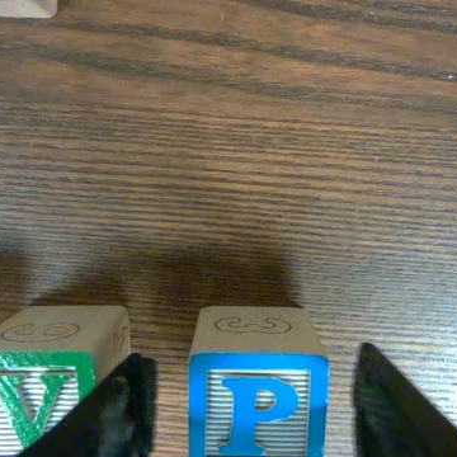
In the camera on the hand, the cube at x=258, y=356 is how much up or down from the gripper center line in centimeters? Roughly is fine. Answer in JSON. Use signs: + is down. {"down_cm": -1}
